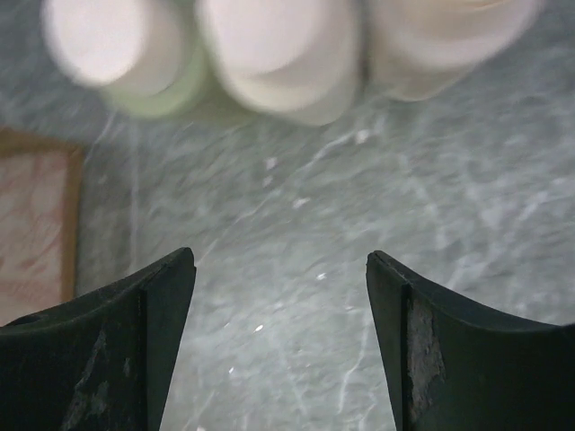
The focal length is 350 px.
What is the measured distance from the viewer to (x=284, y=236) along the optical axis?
30.8cm

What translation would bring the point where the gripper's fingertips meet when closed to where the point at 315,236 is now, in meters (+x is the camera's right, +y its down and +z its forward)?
(0.021, 0.003, 0.153)

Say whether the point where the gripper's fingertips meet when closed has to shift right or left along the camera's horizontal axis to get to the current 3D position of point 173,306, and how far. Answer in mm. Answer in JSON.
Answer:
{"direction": "left", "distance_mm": 40}

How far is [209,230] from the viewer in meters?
0.320

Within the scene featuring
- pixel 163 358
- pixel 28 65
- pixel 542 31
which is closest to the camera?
pixel 163 358

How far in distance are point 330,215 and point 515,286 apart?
157 millimetres

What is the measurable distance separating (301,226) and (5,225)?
0.828 ft

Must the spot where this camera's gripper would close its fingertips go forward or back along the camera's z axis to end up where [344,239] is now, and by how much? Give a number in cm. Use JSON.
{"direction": "forward", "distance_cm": 14.8}

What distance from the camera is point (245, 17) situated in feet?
0.427

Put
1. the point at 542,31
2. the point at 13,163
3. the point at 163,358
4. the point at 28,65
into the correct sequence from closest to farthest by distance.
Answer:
the point at 163,358 < the point at 542,31 < the point at 13,163 < the point at 28,65

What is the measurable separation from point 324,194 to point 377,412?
0.678ft

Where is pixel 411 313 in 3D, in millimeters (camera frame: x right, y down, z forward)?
(30, 26, 89)

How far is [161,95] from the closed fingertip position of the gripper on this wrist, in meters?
0.102

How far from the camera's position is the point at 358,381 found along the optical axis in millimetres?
319

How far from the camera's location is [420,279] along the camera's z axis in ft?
0.343

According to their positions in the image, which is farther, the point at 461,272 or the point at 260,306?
the point at 260,306

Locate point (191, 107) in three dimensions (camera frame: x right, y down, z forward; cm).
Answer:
(-5.4, -5.6, 18.6)

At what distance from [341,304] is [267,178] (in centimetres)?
12.8

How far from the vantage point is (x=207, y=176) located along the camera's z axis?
311 mm

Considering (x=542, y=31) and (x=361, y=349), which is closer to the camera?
(x=542, y=31)

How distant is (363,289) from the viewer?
11.92 inches

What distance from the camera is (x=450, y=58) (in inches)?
5.99

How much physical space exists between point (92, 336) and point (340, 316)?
0.848 ft

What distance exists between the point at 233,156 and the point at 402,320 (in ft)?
0.774

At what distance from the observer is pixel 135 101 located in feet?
0.585

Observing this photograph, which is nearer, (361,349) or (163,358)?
(163,358)

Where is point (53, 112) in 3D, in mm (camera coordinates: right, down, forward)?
(-227, -95, 330)
